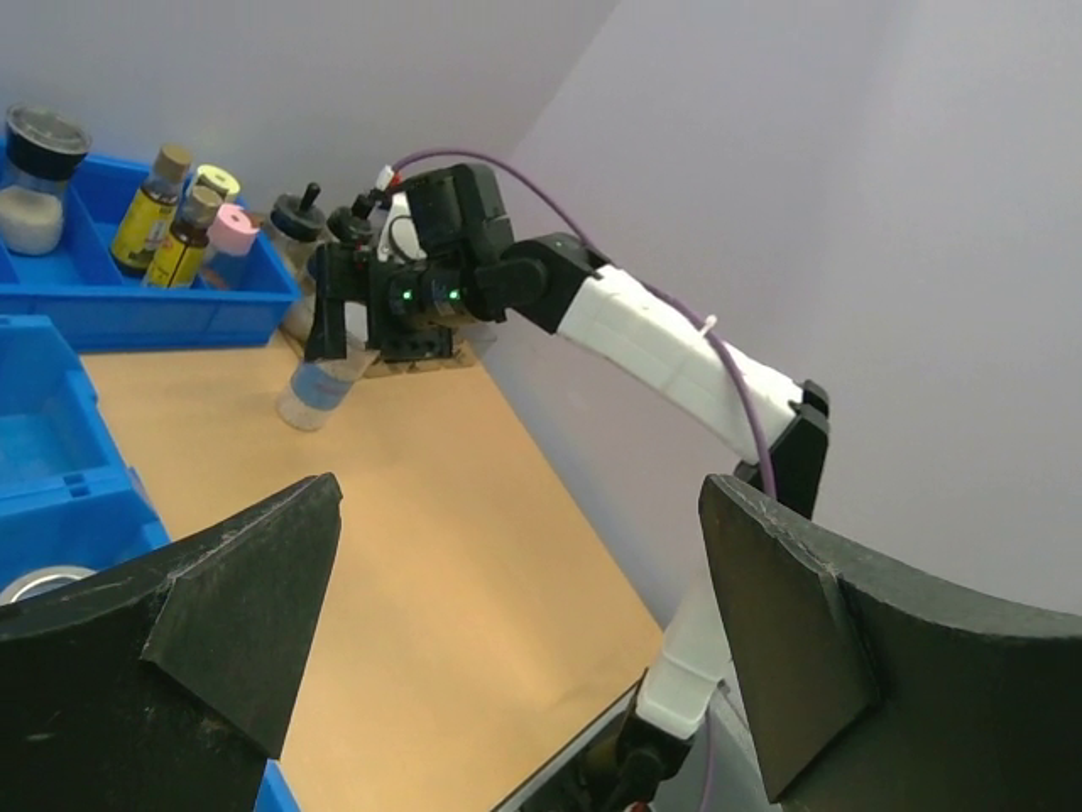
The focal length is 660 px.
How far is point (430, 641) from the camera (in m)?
0.653
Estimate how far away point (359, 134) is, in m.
0.828
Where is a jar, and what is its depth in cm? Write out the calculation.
Pixel: (46, 142)
Endpoints: (37, 253), (50, 110)
Apparent span = √((50 − 37)² + (253 − 110)²) = 144 px
Real span ≈ 13.3 cm
Distance from the camera = focal length × real span / apparent span = 660 × 13.3 / 144 = 61.0 cm
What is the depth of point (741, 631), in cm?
12.5
